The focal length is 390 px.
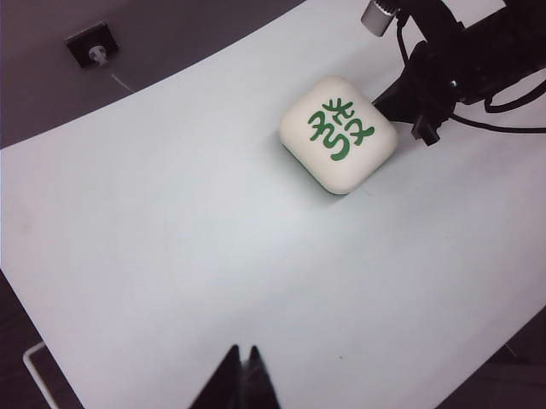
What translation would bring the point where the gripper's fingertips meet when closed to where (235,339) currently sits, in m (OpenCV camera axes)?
(-0.034, 0.091, 0.278)

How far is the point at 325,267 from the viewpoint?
1.307 ft

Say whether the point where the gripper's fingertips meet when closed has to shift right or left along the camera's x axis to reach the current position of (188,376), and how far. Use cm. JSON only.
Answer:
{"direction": "left", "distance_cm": 7.6}

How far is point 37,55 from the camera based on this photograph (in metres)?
0.709

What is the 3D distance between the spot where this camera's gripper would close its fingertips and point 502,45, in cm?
29.5

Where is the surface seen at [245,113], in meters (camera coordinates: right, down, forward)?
(-0.039, -0.103, 0.432)

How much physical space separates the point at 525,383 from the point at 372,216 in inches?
19.83

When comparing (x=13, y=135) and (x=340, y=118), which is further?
(x=13, y=135)

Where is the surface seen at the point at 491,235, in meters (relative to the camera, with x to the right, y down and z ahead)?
(0.230, 0.033, 0.423)

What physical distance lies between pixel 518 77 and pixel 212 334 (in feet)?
1.113

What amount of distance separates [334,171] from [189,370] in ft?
0.760

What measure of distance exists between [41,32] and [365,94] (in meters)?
0.589

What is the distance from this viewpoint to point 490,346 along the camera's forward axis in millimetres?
393

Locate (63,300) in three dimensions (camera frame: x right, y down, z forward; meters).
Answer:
(-0.205, 0.090, 0.368)

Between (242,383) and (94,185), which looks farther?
(94,185)

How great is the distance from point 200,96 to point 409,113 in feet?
0.729

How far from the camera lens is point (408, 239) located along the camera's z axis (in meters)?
0.414

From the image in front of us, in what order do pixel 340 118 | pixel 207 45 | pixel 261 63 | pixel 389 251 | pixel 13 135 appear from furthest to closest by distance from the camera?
1. pixel 207 45
2. pixel 13 135
3. pixel 261 63
4. pixel 389 251
5. pixel 340 118

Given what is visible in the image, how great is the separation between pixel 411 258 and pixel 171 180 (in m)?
0.265

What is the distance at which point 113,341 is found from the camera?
0.363m

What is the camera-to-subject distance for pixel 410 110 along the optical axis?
14.29 inches

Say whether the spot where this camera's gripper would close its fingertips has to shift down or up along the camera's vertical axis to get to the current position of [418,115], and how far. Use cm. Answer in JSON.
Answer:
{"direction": "up", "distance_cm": 11.4}

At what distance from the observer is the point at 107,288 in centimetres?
37.4

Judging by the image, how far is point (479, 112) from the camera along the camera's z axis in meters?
0.459

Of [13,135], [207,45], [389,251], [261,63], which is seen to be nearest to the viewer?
[389,251]

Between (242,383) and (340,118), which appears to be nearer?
(242,383)

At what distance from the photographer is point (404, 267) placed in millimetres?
405
